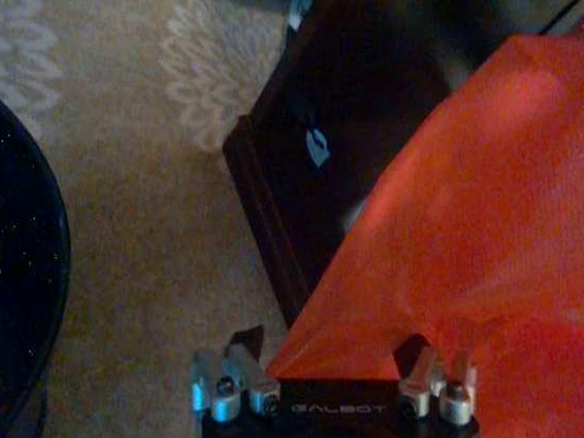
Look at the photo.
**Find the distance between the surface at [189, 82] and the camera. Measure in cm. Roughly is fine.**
The depth is 66 cm.

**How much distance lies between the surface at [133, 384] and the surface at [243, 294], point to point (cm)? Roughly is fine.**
18 cm

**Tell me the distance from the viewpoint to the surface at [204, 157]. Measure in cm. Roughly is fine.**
That's 61 cm.

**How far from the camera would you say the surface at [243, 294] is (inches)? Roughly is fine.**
It's 22 in away.

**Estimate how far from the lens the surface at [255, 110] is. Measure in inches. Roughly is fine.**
Estimated at 23 in.

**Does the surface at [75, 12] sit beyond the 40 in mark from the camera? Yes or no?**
no

